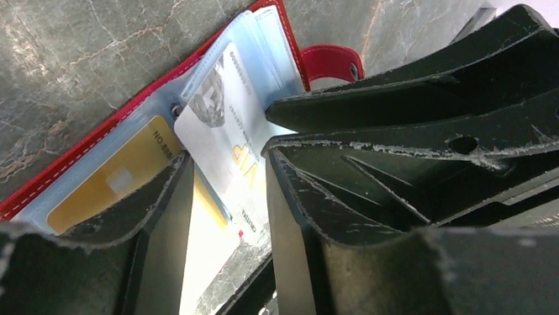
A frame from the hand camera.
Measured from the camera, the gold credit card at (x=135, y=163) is 14.1cm away.
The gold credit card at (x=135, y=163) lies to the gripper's left.
